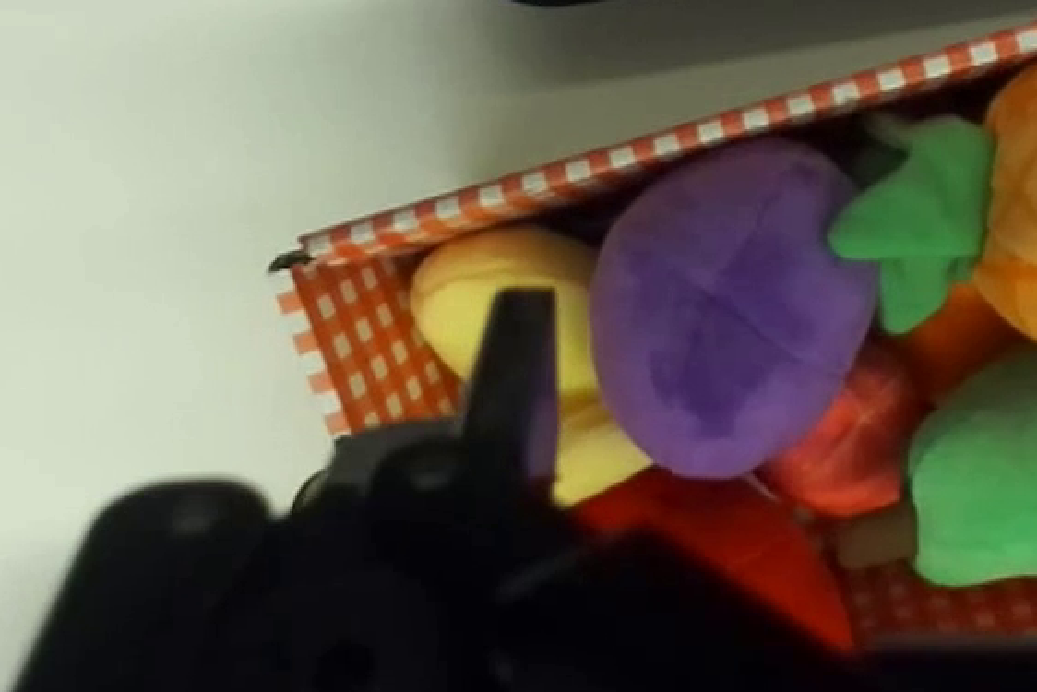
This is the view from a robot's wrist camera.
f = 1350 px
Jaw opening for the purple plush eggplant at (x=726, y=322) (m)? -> 0.066
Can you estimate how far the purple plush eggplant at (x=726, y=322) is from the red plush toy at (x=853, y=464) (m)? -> 0.071
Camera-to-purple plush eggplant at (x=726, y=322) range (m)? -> 0.299
